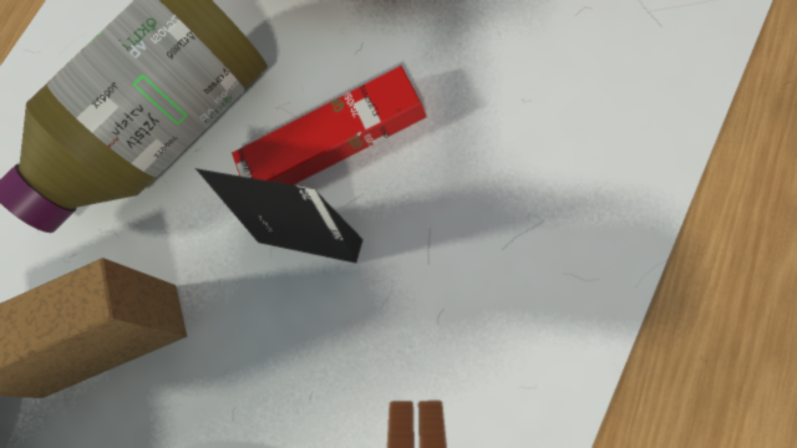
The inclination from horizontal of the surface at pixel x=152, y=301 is 90°.
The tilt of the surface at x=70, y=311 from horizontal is 0°.
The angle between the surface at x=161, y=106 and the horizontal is 62°.
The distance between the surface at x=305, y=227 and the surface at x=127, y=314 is 0.072 m.
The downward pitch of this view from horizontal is 68°.
